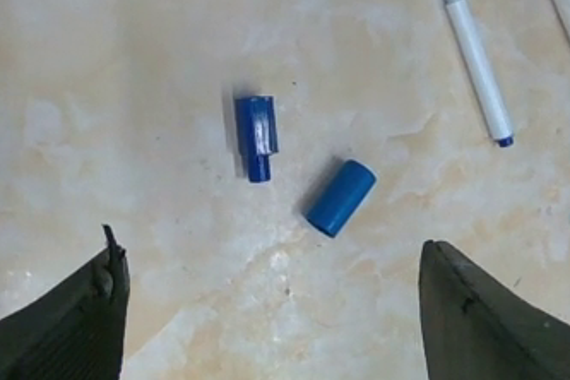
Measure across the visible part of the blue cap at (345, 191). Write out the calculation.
Real size ≈ 3.2 cm
Edges: (318, 228), (364, 166)
Size in pixels = √((364 - 318)² + (228 - 166)²) = 77 px
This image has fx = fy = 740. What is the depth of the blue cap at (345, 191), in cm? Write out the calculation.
Distance = focal length × real size / size in pixels = 740 × 3.2 / 77 = 30.8 cm
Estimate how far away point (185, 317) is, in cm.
29.2
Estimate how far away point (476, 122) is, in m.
0.341
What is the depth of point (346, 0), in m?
0.310
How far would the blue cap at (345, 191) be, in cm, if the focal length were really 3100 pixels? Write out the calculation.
Distance = focal length × real size / size in pixels = 3100 × 3.2 / 77 = 128.8 cm
